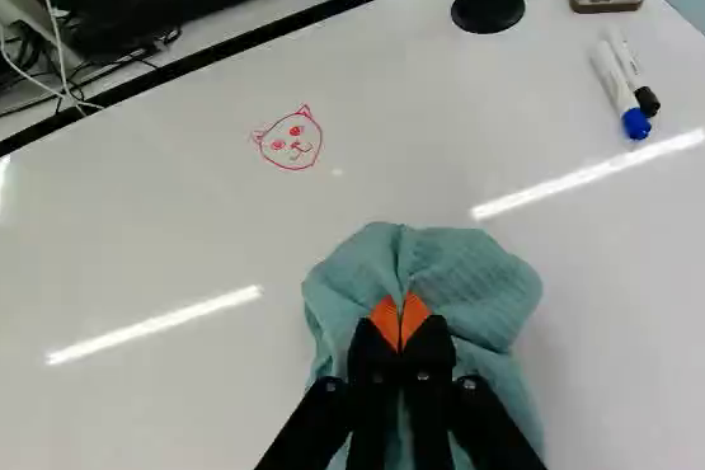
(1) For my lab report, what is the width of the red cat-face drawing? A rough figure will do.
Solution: 70 millimeters
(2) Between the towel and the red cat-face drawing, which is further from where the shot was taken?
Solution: The red cat-face drawing
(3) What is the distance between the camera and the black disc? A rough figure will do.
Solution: 374 millimeters
